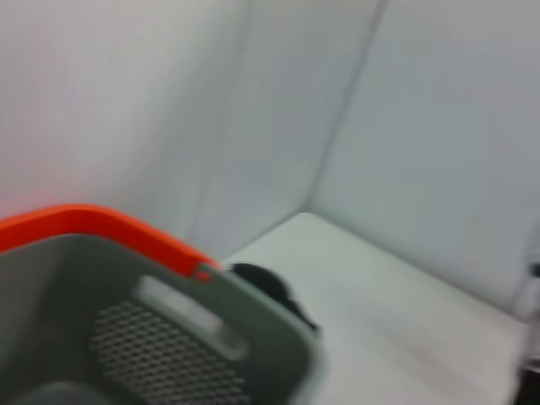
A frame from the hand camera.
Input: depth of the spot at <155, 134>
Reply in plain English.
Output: The distance between the lens and the spot at <155, 134> is 49.5 cm.
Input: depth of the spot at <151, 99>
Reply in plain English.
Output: The distance between the lens and the spot at <151, 99> is 46.8 cm.
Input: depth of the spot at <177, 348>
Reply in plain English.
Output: The distance between the lens and the spot at <177, 348> is 44.0 cm.
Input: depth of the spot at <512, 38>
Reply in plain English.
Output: The distance between the lens and the spot at <512, 38> is 75.9 cm.
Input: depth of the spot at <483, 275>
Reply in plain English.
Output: The distance between the lens and the spot at <483, 275> is 86.5 cm.
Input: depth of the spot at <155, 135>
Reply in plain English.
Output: The distance between the lens and the spot at <155, 135> is 49.6 cm.
